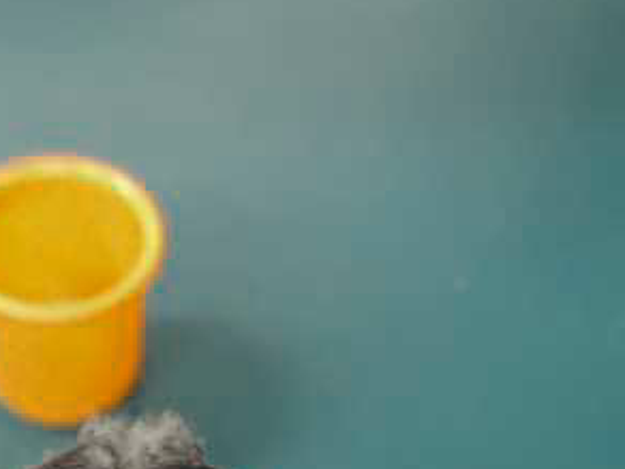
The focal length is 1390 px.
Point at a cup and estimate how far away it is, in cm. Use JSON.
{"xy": [56, 277], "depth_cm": 42.9}
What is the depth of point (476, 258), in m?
0.450
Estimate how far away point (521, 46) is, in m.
0.512
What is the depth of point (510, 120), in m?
0.487
